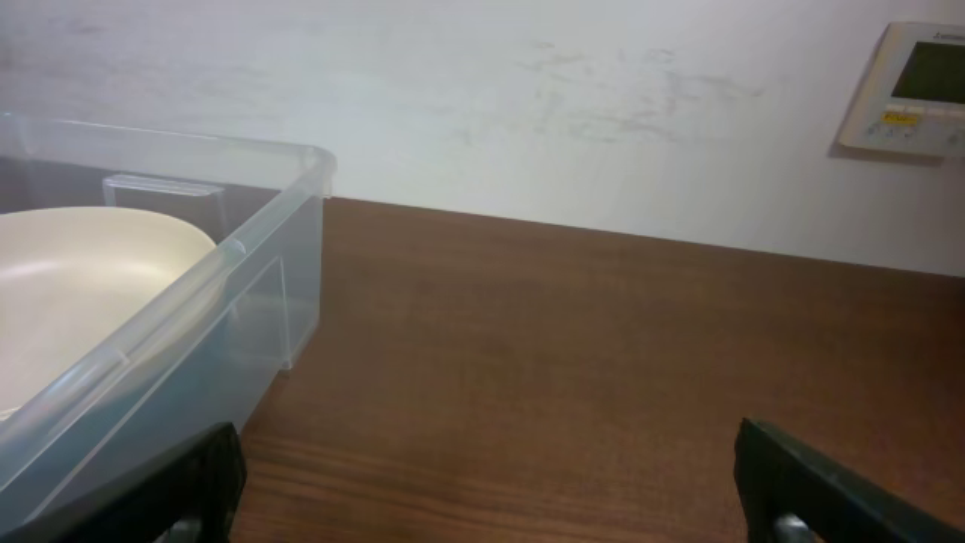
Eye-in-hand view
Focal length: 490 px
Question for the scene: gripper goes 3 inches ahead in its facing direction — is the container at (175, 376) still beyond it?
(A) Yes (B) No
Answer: (A) Yes
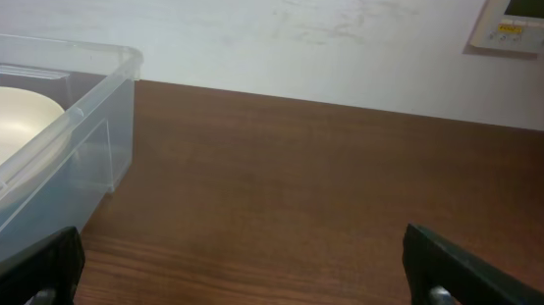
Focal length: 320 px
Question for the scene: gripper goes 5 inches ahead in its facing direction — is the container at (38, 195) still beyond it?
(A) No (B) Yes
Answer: (A) No
